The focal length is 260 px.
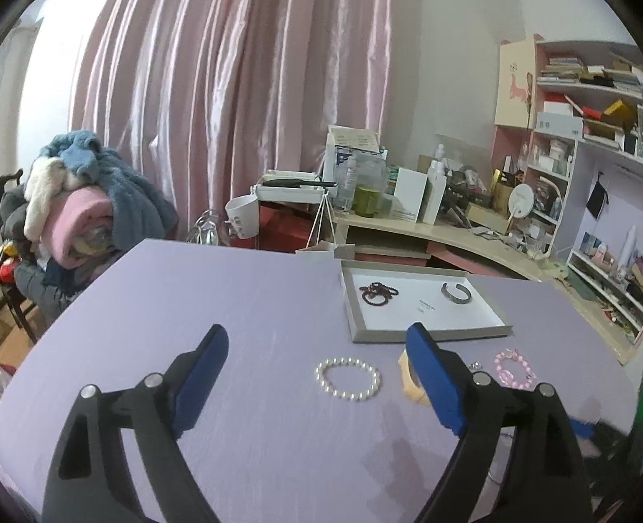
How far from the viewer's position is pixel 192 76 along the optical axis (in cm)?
77.7

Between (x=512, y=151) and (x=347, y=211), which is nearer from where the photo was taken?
(x=347, y=211)

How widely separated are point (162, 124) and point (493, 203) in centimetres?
164.5

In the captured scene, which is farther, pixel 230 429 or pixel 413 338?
pixel 230 429

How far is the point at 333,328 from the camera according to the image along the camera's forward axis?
349 mm

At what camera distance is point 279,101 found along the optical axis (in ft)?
2.898

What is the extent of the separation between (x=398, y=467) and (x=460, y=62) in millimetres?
1551

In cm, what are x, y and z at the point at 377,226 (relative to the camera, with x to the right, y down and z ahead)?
(18.2, -11.4, 81.1)

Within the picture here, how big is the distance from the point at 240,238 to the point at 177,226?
583mm

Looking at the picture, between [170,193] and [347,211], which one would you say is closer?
[347,211]

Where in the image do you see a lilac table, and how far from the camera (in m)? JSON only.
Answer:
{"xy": [235, 289], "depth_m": 0.397}

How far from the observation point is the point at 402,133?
106.0 cm

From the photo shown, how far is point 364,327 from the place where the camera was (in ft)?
1.167

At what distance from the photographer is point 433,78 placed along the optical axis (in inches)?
36.70

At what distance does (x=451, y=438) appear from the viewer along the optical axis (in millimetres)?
201

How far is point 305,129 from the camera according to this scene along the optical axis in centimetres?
100.2

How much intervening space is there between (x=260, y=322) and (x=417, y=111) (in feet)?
3.853

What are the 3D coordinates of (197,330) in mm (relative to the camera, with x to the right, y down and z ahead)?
(-164, 92, 303)
